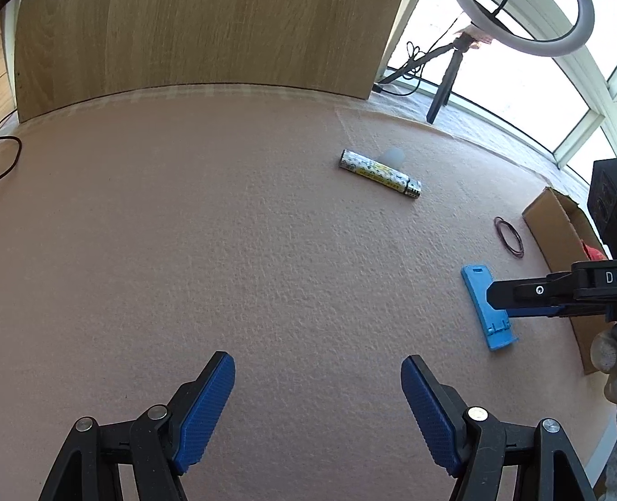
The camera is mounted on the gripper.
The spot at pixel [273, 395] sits 136 millimeters from the camera.
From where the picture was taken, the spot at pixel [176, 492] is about 38 millimeters away.
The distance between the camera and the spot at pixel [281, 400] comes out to 135 millimeters.
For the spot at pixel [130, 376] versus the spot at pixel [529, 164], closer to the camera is the spot at pixel [130, 376].
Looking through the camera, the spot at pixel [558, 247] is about 278 millimeters away.
